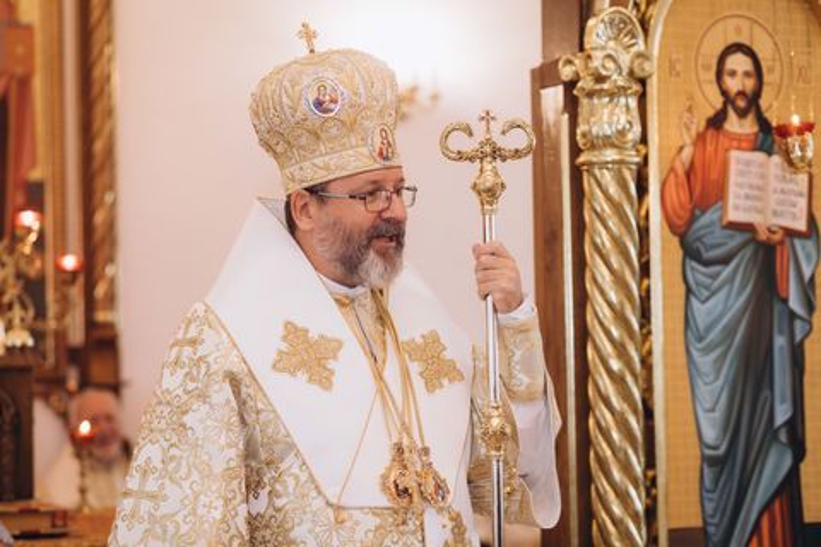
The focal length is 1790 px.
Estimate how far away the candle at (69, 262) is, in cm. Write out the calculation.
Edges: (56, 263), (82, 263)
Physical size ≈ 10.6 cm
Apparent size = 82 − 56 = 26 px
Depth = focal length × physical size / apparent size = 1790 × 10.6 / 26 = 729.8 cm
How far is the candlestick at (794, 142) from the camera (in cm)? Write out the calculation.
Edges: (796, 113), (796, 169)
Physical size ≈ 18.6 cm
Apparent size = 169 − 113 = 56 px
Depth = focal length × physical size / apparent size = 1790 × 18.6 / 56 = 594.5 cm
